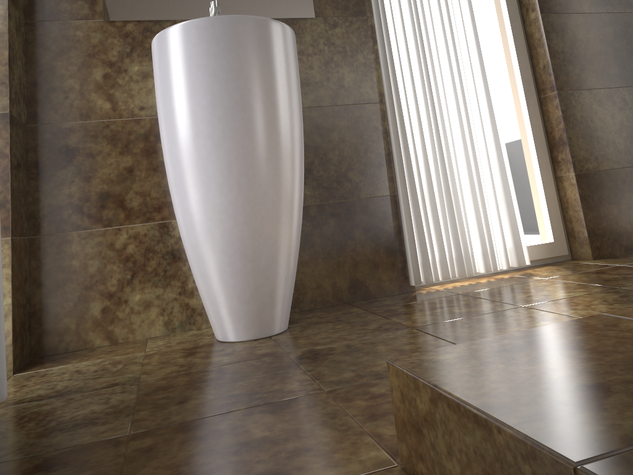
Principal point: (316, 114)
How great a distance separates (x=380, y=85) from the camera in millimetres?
2095

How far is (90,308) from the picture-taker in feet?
5.46

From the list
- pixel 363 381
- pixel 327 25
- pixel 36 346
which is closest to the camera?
pixel 363 381

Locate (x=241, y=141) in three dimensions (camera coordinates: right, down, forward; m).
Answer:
(-0.21, 0.07, 1.46)

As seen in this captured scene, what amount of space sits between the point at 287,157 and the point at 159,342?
26.8 inches

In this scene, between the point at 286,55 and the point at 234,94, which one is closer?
the point at 234,94

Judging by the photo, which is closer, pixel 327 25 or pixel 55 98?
pixel 55 98

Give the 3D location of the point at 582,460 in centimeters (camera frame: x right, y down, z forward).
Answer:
(18, 24, 37)

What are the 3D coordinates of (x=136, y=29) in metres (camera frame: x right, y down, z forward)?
(-0.64, -0.30, 1.89)

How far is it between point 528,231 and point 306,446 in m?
4.31

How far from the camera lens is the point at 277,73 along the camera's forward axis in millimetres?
1555

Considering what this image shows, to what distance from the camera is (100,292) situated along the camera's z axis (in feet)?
5.52

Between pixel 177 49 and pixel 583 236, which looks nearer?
pixel 177 49

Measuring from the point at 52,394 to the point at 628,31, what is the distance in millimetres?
2623

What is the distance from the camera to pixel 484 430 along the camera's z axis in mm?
466

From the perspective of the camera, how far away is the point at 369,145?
2.03m

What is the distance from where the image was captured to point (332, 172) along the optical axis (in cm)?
197

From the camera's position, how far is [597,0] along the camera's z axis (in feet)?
8.15

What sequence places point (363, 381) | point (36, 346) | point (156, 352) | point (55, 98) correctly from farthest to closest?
point (55, 98) > point (36, 346) > point (156, 352) > point (363, 381)

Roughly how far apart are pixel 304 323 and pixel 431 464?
108 centimetres

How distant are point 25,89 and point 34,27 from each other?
0.72ft

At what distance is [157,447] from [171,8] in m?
1.46

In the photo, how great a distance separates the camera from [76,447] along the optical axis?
84 centimetres
